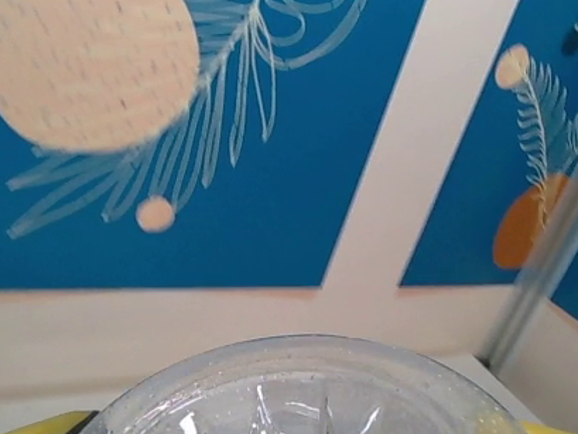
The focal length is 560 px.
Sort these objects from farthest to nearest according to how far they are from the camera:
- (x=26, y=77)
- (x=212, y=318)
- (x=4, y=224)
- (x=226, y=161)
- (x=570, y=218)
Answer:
(x=570, y=218)
(x=212, y=318)
(x=226, y=161)
(x=4, y=224)
(x=26, y=77)

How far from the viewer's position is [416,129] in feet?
2.09

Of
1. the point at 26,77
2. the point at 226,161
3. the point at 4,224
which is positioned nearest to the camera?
the point at 26,77

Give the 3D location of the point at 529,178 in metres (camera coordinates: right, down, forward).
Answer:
(0.331, -0.052, 0.770)

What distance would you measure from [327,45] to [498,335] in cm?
60.7

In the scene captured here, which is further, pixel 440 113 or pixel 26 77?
pixel 440 113

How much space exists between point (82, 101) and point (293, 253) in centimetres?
28.7

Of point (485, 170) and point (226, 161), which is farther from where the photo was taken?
point (485, 170)

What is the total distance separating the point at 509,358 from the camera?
2.991 feet

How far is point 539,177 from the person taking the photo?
78.0 centimetres

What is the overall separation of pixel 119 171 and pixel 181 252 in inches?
4.42

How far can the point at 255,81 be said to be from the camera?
1.711 feet

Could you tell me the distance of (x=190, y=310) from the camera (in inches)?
24.06

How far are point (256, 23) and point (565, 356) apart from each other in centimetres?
68.4

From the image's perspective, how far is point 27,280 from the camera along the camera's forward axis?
51.0 centimetres

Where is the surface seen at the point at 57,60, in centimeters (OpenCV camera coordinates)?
(-18.2, -12.3, 43.7)

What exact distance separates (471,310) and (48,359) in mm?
607

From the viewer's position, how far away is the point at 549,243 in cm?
85.2

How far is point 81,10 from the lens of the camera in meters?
0.43

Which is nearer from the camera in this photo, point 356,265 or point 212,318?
point 212,318

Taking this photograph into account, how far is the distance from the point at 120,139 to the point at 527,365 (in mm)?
737

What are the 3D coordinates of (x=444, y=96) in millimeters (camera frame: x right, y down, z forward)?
(175, -135, 633)

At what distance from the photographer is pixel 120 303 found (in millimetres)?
566
